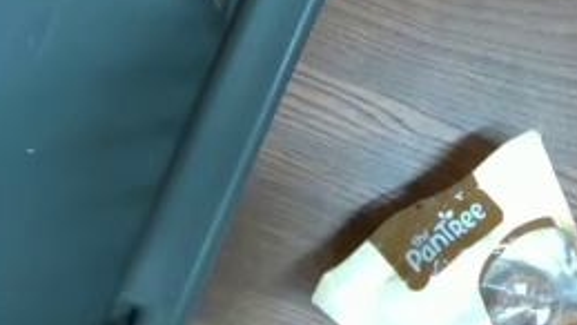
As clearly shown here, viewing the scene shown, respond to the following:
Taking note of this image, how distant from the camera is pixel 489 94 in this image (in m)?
0.436

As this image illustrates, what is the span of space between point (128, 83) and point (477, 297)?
0.231 metres

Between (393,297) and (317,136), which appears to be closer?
(393,297)

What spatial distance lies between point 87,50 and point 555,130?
28.1 centimetres

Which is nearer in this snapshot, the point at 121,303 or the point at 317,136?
the point at 121,303

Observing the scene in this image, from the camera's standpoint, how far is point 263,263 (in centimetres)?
43.4

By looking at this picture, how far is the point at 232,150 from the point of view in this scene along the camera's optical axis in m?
0.157

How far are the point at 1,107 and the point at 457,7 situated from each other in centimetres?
26.8

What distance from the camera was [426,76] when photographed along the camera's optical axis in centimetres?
43.6

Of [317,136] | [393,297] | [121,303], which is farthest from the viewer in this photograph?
[317,136]

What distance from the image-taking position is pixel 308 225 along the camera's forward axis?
43.4 cm

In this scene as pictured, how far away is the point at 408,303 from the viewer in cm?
40.6

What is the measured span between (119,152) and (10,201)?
63 mm

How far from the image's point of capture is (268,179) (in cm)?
43.5

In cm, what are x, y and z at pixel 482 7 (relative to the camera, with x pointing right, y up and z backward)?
(12.1, 9.7, -43.6)

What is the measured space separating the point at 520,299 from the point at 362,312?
3.58 inches

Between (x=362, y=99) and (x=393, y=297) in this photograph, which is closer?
(x=393, y=297)

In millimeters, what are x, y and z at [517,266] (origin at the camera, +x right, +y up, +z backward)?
(132, -60, -405)

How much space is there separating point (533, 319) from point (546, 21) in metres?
0.184

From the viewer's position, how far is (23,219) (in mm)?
423

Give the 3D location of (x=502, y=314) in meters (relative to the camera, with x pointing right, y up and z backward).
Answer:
(0.122, -0.087, -0.404)

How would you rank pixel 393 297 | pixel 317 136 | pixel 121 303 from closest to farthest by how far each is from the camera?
pixel 121 303
pixel 393 297
pixel 317 136

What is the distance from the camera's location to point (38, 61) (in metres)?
0.422
